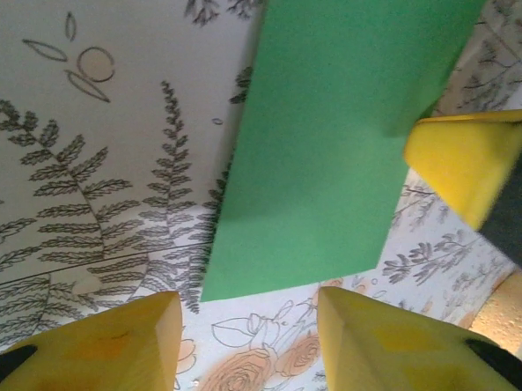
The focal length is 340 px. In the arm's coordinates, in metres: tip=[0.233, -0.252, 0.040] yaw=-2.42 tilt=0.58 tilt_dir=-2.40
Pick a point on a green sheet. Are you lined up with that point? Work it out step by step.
Green sheet: pixel (347, 118)
Going straight down, the gripper lands at: (207, 259)
Gap right in the picture ≈ 0.056 m
Gap up in the picture ≈ 0.039 m
Picture right, in the arm's axes = (cos(yaw), sin(yaw)) = (cos(-2.42), sin(-2.42)) = (-0.751, -0.661)
Picture up, in the arm's axes = (-sin(yaw), cos(yaw)) = (0.661, -0.751)
Move = gap right * picture right + gap up * picture up = 0.056 * (-0.751, -0.661) + 0.039 * (0.661, -0.751) = (-0.016, -0.066) m
New position = tip + move = (0.233, -0.252) + (-0.016, -0.066) = (0.217, -0.318) m
Distance to move = sqrt((-0.016)^2 + (-0.066)^2) = 0.068 m
Lined up (within 0.02 m)? 0.068 >= 0.02, so no
